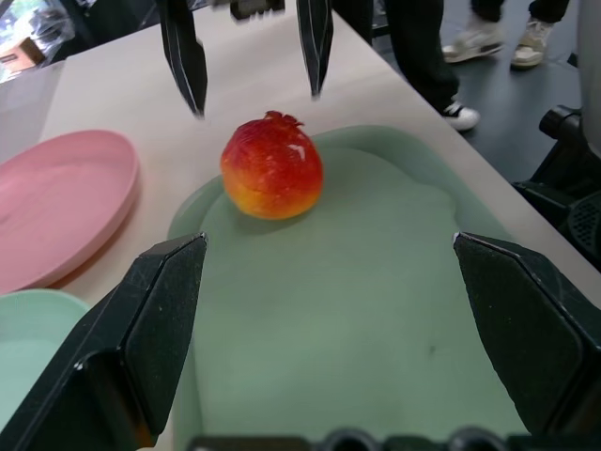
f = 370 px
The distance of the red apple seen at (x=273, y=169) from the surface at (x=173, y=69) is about 3.2 inches.
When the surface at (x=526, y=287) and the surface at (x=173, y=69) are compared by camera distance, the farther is the surface at (x=173, y=69).
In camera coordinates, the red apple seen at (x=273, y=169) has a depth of 8.8 inches.
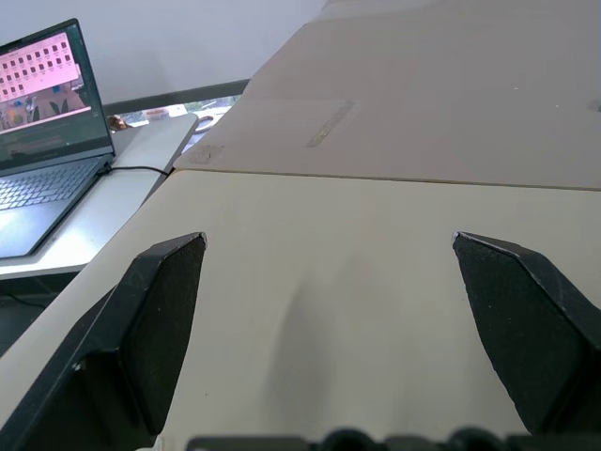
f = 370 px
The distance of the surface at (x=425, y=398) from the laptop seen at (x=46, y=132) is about 31.0 inches.
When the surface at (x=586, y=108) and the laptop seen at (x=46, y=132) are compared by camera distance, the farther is the laptop seen at (x=46, y=132).
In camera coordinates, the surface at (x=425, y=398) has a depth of 4.3 inches.
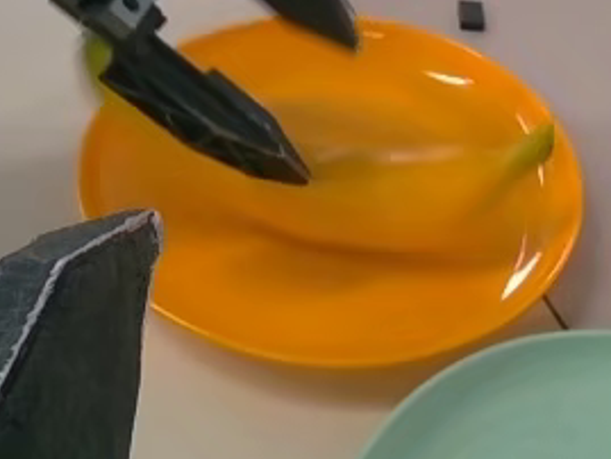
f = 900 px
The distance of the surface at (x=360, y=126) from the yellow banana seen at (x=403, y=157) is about 1.0 inches.
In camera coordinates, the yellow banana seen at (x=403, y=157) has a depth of 14.7 inches.
